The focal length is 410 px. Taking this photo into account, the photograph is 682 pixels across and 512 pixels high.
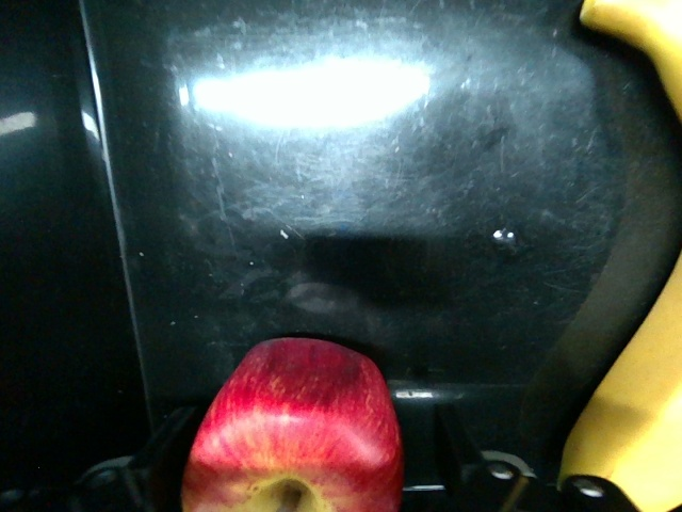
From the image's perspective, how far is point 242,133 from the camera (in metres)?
0.151

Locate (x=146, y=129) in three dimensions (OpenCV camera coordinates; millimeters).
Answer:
(-73, -48, 152)

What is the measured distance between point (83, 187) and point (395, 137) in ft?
0.384

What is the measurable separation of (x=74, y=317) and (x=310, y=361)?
93 mm

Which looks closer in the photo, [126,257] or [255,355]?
[255,355]

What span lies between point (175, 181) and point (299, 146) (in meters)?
0.049

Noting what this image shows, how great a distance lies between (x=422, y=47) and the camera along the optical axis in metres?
0.144

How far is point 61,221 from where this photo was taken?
15.0 cm

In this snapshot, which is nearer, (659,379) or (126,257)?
(659,379)

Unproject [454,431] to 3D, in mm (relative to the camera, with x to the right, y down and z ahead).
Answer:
(34, 53, 129)

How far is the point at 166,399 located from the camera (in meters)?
0.174

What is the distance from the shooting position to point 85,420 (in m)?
0.154

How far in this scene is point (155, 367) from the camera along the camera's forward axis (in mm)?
171

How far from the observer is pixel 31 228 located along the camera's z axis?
0.145 metres

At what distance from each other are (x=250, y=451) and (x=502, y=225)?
0.116 meters

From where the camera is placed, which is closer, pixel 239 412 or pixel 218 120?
pixel 239 412

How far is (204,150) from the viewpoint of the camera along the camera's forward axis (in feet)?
0.501
